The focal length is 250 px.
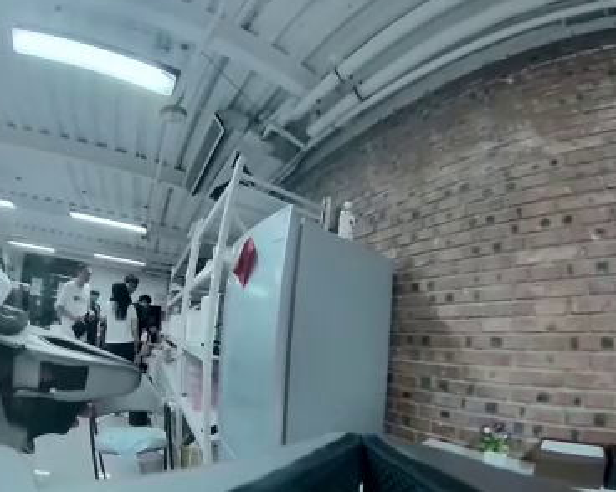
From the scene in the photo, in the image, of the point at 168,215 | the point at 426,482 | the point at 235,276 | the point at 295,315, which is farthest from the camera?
the point at 168,215

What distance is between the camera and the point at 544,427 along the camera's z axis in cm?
42.7

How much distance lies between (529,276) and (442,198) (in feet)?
1.705

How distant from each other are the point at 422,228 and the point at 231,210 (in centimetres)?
90.5

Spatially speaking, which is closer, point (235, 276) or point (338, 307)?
point (338, 307)

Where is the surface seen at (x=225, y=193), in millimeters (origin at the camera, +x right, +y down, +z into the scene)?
(-460, -299, 1461)

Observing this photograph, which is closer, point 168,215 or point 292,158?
point 292,158

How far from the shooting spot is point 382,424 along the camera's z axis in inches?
33.26

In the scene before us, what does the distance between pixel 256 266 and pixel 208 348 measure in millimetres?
493

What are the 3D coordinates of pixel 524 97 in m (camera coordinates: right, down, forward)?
(0.878, -0.715, 0.836)

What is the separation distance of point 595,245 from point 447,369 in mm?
680

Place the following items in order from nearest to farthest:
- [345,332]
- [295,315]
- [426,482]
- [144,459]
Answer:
1. [426,482]
2. [295,315]
3. [345,332]
4. [144,459]

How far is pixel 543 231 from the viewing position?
654 millimetres

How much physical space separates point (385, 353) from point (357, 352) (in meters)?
0.178

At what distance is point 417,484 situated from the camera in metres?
0.051

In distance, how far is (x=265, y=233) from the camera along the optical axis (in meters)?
0.906

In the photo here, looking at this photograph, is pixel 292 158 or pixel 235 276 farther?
pixel 292 158

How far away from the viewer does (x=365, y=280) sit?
95.3 cm

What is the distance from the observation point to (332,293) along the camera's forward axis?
83.4 centimetres

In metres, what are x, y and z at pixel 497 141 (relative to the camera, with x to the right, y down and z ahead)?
(0.764, -0.490, 0.896)

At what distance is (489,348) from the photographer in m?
0.676

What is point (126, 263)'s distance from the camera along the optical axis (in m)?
5.204

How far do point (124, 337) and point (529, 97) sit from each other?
4078mm
